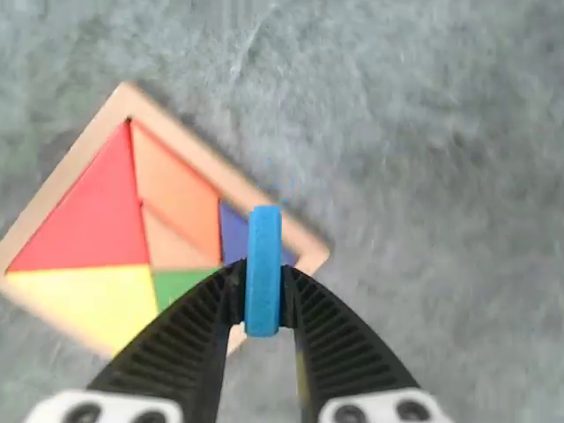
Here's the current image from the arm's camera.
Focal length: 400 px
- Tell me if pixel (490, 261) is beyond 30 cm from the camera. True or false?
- false
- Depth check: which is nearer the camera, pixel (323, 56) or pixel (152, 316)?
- pixel (323, 56)
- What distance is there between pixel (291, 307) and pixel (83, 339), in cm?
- approx. 15.3 cm
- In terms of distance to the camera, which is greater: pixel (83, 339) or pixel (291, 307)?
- pixel (83, 339)
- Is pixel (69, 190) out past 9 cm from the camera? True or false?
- true
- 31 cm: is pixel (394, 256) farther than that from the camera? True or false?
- false
